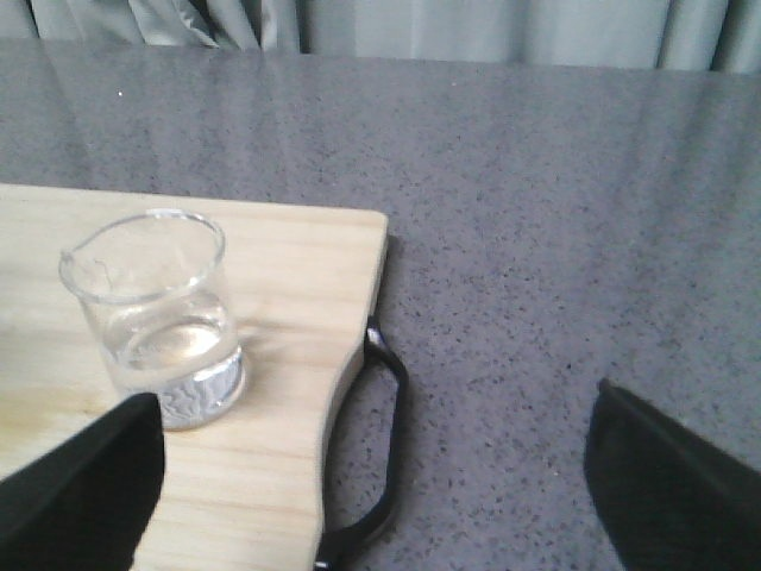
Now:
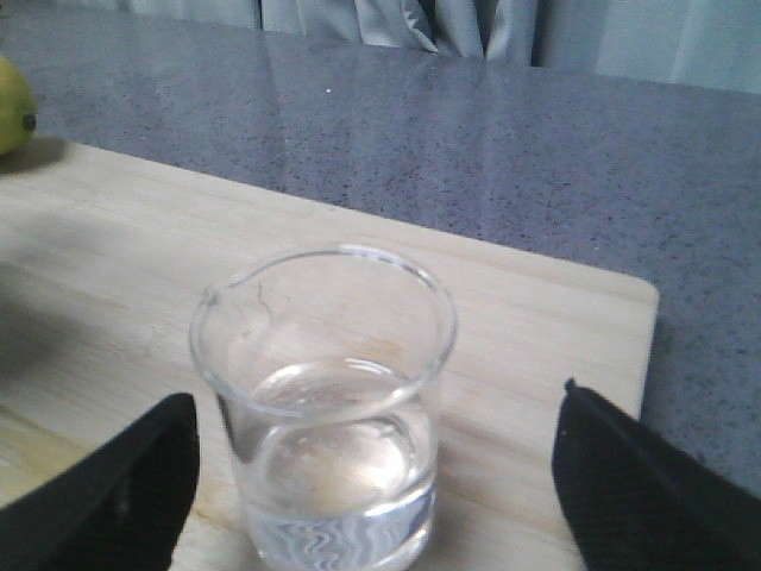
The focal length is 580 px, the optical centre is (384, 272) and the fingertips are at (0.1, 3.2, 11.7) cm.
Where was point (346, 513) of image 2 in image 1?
[185, 377]
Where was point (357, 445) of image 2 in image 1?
[185, 339]
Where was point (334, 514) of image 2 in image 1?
[177, 379]
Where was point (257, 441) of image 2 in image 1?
[121, 342]
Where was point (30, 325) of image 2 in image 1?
out of view
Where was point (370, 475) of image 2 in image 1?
[196, 350]
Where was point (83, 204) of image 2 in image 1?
out of view
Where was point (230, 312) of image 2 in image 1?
[83, 265]
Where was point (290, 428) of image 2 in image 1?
[142, 336]
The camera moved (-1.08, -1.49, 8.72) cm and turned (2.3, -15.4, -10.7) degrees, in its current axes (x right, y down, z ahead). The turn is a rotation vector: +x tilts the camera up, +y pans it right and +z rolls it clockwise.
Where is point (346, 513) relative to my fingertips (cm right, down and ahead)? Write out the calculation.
In image 1: (185, 377)
Lens distortion: small
Without the rotation = (185, 377) rotated by (-2.3, 15.4, 10.7) degrees = (330, 372)
Shift in y = 372 − 513 = -141 px
Pixels from centre = 372 − 272 = 100 px
Depth = (focal length × move down − pixels from centre × move ahead) ÷ shift = (580 × (-1.49) − 100 × 8.72) ÷ (-141) = (-864.2 − 872) ÷ (-141) = -1736.2 ÷ (-141) = 12.3 cm
Right of the camera = (x − centre x) × depth ÷ focal length = (346 − 384) × 12.3 ÷ 580 = -0.8 cm
Down from the camera = (y − centre y) × depth ÷ focal length = (513 − 272) × 12.3 ÷ 580 = 5.1 cm
From the fingertips = (right, down, depth) − fingertips = (-0.8, 5.1, 12.3) − (0.1, 3.2, 11.7) = (-0.9, 1.9, 0.6) cm
Would the fingertips close on that exact spot? no
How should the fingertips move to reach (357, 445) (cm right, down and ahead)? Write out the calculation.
In image 1: (185, 339)
Lens distortion: small
Without the rotation = (185, 339) rotated by (-2.3, 15.4, 10.7) degrees = (336, 336)
Shift in y = 336 − 445 = -109 px
Pixels from centre = 336 − 272 = 64 px
Depth = (focal length × move down − pixels from centre × move ahead) ÷ shift = (580 × (-1.49) − 64 × 8.72) ÷ (-109) = (-864.2 − 558.08) ÷ (-109) = -1422.28 ÷ (-109) = 13.0 cm
Right of the camera = (x − centre x) × depth ÷ focal length = (357 − 384) × 13.0 ÷ 580 = -0.6 cm
Down from the camera = (y − centre y) × depth ÷ focal length = (445 − 272) × 13.0 ÷ 580 = 3.9 cm
From the fingertips = (right, down, depth) − fingertips = (-0.6, 3.9, 13.0) − (0.1, 3.2, 11.7) = (-0.7, 0.7, 1.3) cm
Would the fingertips close on that exact spot? maybe
